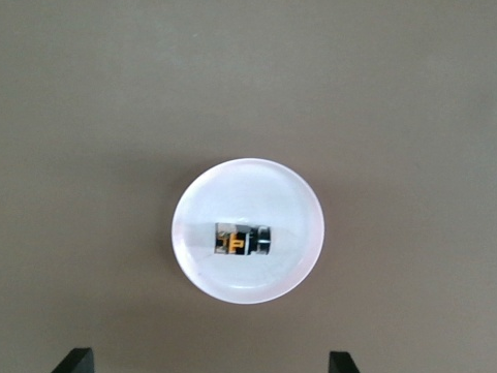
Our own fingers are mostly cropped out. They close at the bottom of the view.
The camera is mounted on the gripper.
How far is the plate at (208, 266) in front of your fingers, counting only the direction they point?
The plate at (208, 266): 33.9 cm.
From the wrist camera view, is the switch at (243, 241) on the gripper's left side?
No.
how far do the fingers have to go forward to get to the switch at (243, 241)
30.3 cm.
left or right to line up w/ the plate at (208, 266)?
The answer is left.
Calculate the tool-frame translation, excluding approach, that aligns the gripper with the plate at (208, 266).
The gripper should go 2.8 cm to the left and 4.3 cm down.
